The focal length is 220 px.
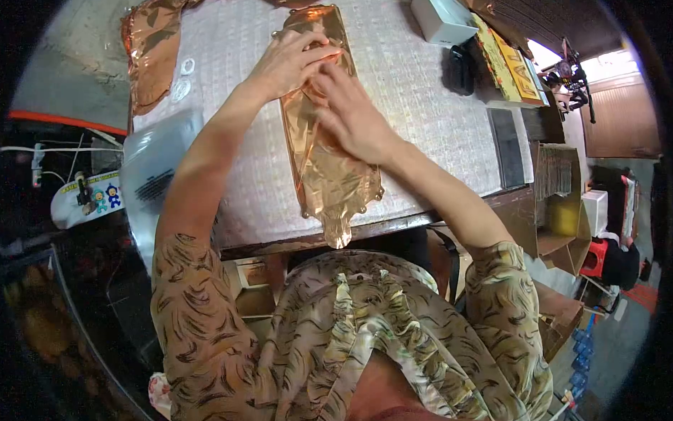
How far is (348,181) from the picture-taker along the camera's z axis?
1.118 ft

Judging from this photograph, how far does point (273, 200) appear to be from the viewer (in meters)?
0.342

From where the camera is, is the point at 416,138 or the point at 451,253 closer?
the point at 416,138

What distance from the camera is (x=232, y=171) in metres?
0.335

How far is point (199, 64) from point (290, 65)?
0.220 meters

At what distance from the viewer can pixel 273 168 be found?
33.6 cm

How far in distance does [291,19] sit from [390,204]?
40.4cm

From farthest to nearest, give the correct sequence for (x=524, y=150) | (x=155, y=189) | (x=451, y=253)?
(x=451, y=253) → (x=524, y=150) → (x=155, y=189)

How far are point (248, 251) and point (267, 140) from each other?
18.6cm

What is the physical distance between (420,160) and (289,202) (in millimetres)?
207

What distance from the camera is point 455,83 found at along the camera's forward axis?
0.324 metres

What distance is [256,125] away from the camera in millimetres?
329

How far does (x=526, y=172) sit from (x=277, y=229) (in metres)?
0.525

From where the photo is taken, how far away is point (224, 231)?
1.102ft

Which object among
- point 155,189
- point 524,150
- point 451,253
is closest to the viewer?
point 155,189

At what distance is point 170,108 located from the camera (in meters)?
0.309

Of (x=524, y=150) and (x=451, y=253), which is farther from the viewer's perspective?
(x=451, y=253)

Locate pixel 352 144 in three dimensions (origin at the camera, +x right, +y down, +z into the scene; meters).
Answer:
(0.022, -0.089, 0.290)

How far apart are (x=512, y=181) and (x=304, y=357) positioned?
0.478 meters

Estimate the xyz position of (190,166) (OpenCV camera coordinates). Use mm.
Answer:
(-184, -56, 229)

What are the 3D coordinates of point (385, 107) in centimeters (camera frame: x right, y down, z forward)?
(8.3, -17.3, 33.5)

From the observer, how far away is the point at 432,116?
1.103 feet
